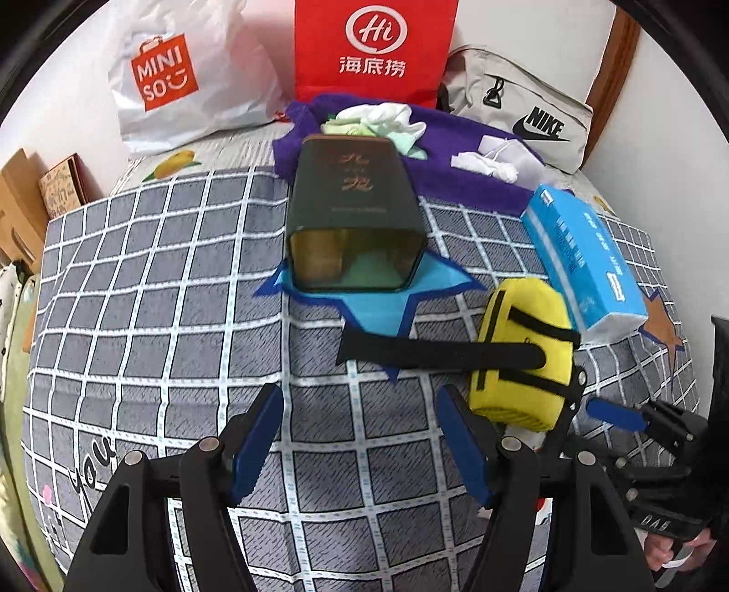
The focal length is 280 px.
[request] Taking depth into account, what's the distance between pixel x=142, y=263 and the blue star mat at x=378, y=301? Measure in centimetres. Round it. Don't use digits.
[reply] Twenty centimetres.
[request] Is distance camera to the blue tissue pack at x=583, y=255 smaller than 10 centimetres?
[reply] No.
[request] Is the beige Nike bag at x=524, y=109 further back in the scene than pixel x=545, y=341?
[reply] Yes.
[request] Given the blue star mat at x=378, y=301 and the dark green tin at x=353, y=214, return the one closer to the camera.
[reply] The dark green tin.
